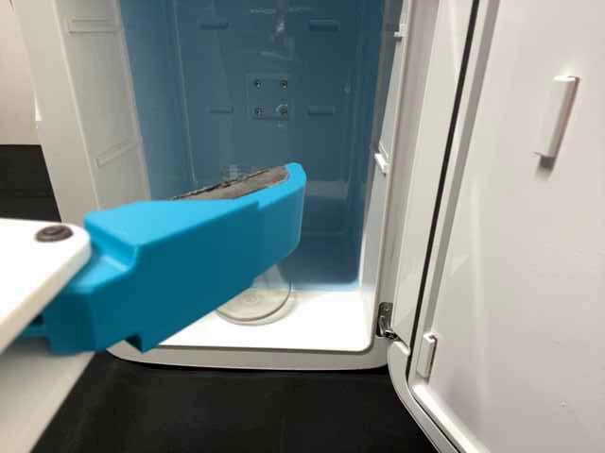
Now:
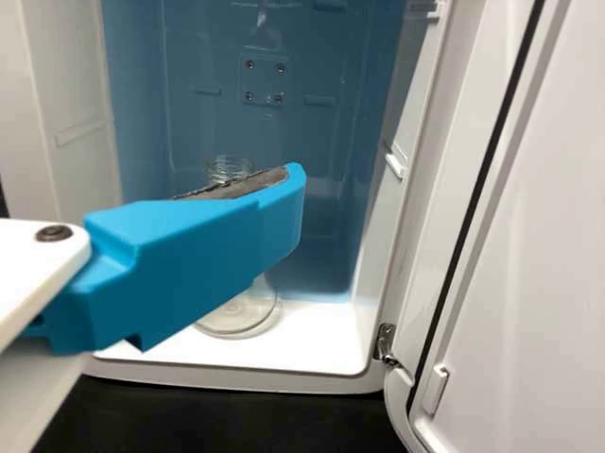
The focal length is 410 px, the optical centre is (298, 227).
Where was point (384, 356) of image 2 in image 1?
[384, 331]
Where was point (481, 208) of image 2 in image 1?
[446, 193]
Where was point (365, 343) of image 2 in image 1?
[369, 322]
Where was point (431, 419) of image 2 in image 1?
[427, 382]
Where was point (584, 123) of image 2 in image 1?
[514, 117]
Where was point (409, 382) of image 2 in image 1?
[406, 352]
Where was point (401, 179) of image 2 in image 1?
[385, 174]
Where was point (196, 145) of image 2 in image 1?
[214, 158]
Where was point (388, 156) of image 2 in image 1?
[376, 155]
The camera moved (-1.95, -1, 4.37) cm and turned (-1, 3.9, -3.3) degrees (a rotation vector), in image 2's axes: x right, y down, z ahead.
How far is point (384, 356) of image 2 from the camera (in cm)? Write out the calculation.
Same point in image 1: (384, 331)
Lens distortion: small
Corrected for the turn = (384, 331) rotated by (1, -3.9, 3.3) degrees = (349, 326)
Parallax in x = 349 - 384 = -35 px
Pixels from centre = 349 - 298 = 51 px
Depth = (focal length · move right - pixels from centre · move ahead) / parallax = (410 · (-1.95) - 51 · 4.37) / (-35) = (-799.5 - 222.87) / (-35) = -1022.37 / (-35) = 29.2 cm
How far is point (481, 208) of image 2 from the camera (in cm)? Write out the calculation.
Same point in image 1: (446, 193)
Lens distortion: small
Corrected for the turn = (446, 193) rotated by (1, -3.9, 3.3) degrees = (417, 194)
Parallax in x = 417 - 481 = -64 px
Pixels from centre = 417 - 298 = 119 px
Depth = (focal length · move right - pixels from centre · move ahead) / parallax = (410 · (-1.95) - 119 · 4.37) / (-64) = (-799.5 - 520.03) / (-64) = -1319.53 / (-64) = 20.6 cm
